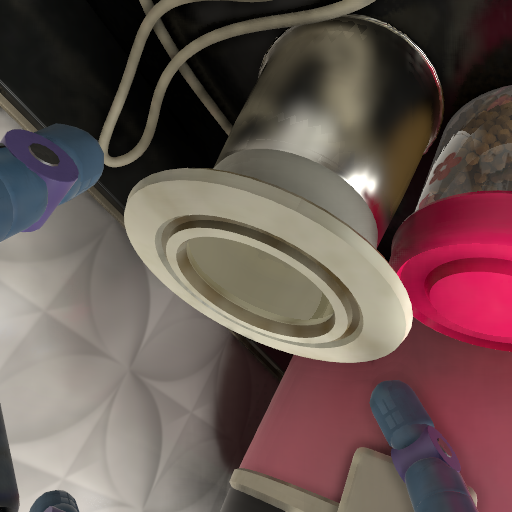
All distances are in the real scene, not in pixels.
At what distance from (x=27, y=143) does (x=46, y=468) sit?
0.222m

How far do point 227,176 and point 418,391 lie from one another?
0.172m

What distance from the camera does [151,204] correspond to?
0.522 feet

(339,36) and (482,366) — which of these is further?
(482,366)

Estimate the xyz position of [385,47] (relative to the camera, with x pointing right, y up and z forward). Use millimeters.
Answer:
(60, 96, 194)

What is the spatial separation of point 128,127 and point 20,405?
18.3 centimetres

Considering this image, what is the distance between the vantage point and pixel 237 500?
0.262 metres

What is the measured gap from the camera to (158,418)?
0.316 metres

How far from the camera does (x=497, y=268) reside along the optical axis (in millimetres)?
152

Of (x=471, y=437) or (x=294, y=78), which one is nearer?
(x=294, y=78)

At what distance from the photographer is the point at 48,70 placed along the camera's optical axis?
240mm

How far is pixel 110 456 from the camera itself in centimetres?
28.5

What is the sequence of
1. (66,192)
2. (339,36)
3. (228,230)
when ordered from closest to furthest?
1. (66,192)
2. (228,230)
3. (339,36)

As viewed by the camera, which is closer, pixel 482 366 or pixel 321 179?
pixel 321 179

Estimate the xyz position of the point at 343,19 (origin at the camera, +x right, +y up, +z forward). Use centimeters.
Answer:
(4.2, 11.3, 20.1)

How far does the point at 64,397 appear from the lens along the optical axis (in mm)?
260

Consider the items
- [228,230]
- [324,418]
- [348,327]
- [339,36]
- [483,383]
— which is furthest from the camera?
[324,418]

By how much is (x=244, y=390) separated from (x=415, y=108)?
0.288m

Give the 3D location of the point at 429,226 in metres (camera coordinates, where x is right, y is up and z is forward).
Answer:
(0.066, 0.011, 0.160)

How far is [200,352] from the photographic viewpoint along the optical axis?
348mm

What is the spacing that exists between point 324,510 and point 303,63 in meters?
0.216

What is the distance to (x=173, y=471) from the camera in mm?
327

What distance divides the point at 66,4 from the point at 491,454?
0.336 metres
